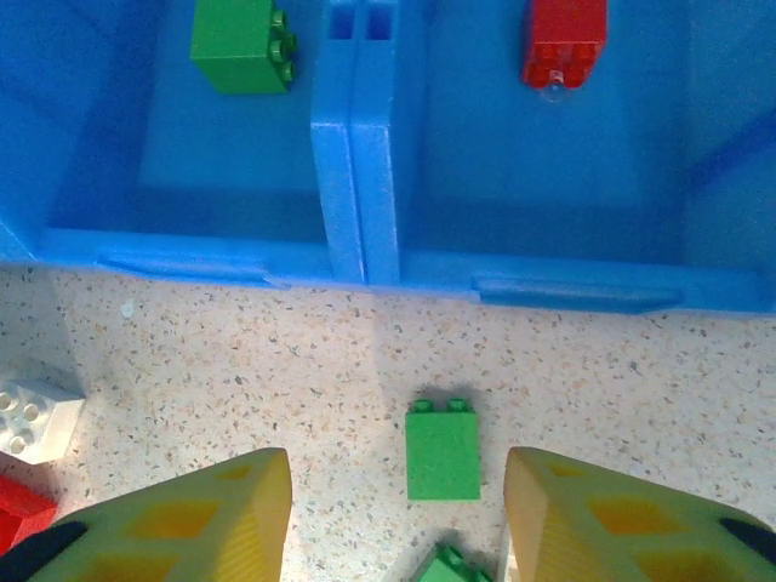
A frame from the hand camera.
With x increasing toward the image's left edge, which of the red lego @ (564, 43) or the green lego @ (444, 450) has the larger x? The green lego
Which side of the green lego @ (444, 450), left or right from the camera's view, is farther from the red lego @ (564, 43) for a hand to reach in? Left
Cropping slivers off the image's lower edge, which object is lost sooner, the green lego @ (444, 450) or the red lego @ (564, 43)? The green lego
